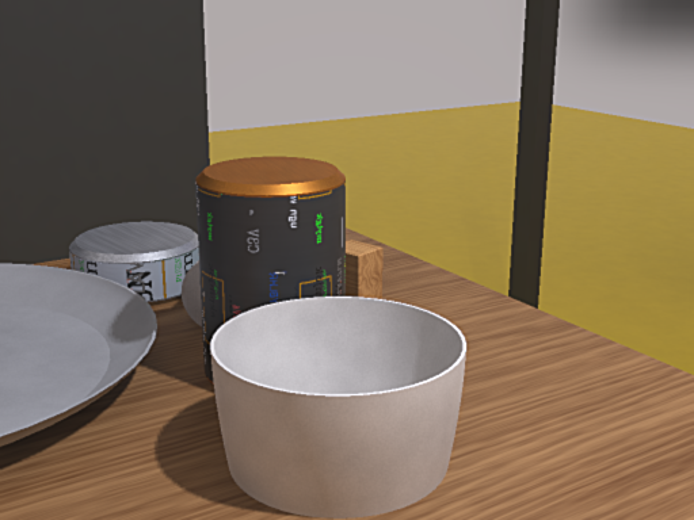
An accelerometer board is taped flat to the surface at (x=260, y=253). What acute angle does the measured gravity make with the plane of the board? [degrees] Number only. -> 0
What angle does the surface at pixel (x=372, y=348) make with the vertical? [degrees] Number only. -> 5
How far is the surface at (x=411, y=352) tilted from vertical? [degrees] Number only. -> 5
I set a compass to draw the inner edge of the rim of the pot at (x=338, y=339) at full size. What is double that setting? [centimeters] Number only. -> 10.5
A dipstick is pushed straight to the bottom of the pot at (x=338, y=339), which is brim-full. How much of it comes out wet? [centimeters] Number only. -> 5.2
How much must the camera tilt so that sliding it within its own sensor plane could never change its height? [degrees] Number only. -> 72
